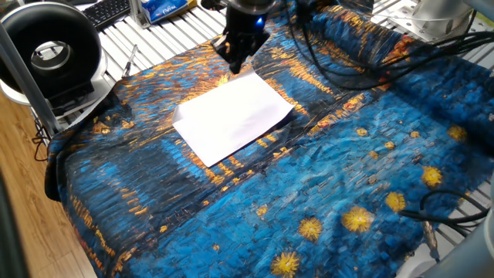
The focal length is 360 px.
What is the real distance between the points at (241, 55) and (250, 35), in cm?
5.3
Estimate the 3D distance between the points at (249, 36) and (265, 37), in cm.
4.6
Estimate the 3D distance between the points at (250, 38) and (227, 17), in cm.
6.4
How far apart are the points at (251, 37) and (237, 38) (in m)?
0.03
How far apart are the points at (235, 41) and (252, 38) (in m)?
0.03
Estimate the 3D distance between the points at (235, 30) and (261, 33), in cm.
8.6
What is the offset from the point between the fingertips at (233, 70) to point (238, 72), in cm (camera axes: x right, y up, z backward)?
1.0, -0.5, 0.7
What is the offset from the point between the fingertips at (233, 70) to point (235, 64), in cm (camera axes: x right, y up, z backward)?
0.4, 0.7, 2.8
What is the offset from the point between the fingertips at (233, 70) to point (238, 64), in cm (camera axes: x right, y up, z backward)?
1.0, 0.7, 2.8
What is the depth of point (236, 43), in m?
0.67
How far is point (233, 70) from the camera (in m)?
0.74
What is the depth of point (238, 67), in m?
0.73
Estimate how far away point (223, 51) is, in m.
0.66
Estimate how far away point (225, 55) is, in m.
0.68
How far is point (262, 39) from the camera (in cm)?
70.2
